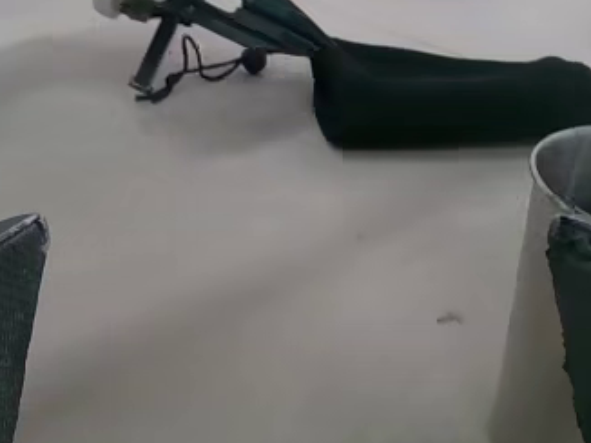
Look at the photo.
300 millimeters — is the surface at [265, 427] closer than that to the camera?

Yes.

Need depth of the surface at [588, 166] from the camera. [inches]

8.0 inches.

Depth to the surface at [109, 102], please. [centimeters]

37.8 centimeters.

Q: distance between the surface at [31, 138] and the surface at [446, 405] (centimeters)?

22.9 centimeters.

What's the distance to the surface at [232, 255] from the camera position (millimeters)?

273 millimeters.

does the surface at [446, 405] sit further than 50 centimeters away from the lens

No.

